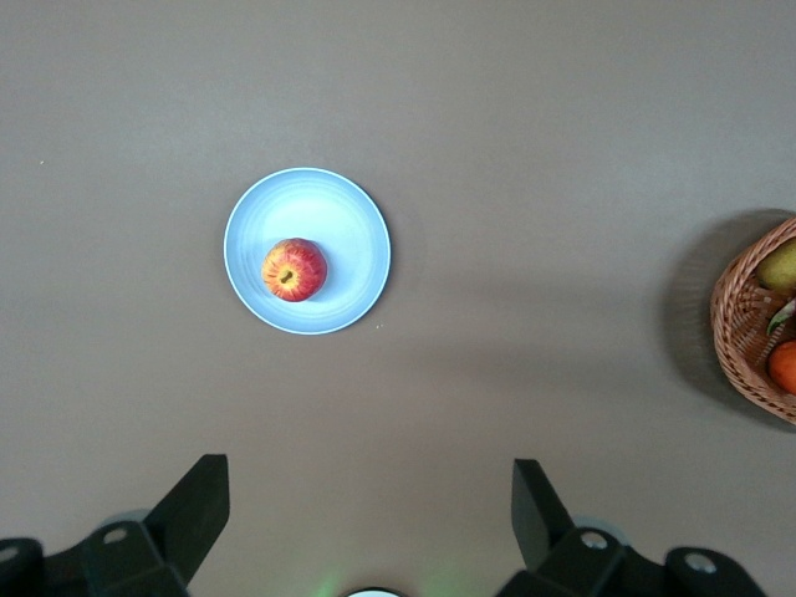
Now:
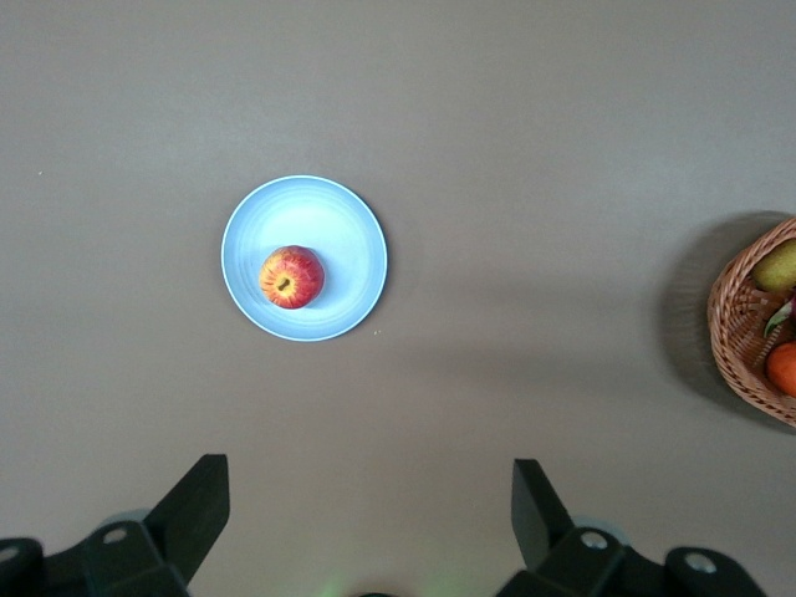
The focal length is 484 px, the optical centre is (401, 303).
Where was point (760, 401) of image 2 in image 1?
[762, 399]
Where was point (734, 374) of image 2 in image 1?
[736, 372]
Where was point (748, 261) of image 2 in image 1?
[752, 259]
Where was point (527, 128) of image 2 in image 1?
[533, 123]
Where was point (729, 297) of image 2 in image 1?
[733, 295]
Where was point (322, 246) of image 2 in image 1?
[325, 239]
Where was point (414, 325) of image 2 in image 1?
[417, 319]
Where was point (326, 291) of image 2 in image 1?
[329, 284]
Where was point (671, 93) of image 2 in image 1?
[677, 89]
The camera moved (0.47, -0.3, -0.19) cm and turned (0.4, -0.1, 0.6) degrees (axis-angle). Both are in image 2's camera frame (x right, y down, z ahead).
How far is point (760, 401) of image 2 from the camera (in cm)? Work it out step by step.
In image 1: (762, 399)
Lens distortion: small
Corrected for the turn = (762, 399) rotated by (-0.4, 0.1, -0.6) degrees = (765, 399)
Shift in x = 765 − 760 = 5 px, too small to triangulate
Estimated depth ≈ 56.6 cm
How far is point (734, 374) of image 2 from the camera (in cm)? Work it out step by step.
In image 1: (736, 372)
Lens distortion: small
Corrected for the turn = (736, 372) rotated by (-0.4, 0.1, -0.6) degrees = (738, 372)
Shift in x = 738 − 734 = 4 px, too small to triangulate
Estimated depth ≈ 56.1 cm
